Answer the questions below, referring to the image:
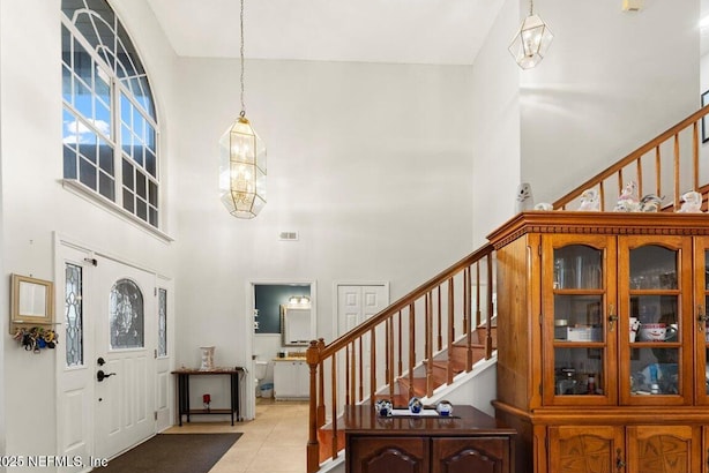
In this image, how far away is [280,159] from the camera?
726cm

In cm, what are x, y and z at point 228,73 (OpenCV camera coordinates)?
(-181, -234, 732)

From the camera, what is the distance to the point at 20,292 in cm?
352

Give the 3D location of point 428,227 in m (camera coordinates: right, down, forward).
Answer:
(1.06, -0.12, 7.26)

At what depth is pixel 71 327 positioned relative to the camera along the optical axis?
438cm

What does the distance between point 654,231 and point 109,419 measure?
4.94m

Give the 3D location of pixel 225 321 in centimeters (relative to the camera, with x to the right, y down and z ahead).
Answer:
(-179, 118, 709)

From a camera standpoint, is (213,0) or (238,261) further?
(238,261)

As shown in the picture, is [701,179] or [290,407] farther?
[290,407]

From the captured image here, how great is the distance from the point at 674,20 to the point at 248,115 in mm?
5253

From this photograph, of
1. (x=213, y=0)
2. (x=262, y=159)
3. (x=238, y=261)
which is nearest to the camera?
(x=262, y=159)

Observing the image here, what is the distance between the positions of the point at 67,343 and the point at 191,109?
4.01 metres

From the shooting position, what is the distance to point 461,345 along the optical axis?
4.75 meters

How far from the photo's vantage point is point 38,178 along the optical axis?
3.85 m

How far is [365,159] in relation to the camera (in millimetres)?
7312

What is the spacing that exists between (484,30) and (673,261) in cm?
453

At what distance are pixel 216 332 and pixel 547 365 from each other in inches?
202

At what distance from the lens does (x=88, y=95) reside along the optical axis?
16.2ft

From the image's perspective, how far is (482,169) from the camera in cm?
686

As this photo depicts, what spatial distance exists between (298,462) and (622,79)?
5.07m

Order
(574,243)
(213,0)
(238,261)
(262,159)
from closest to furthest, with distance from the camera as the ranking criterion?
(574,243)
(262,159)
(213,0)
(238,261)

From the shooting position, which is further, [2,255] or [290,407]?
[290,407]

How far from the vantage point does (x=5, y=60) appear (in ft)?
11.4
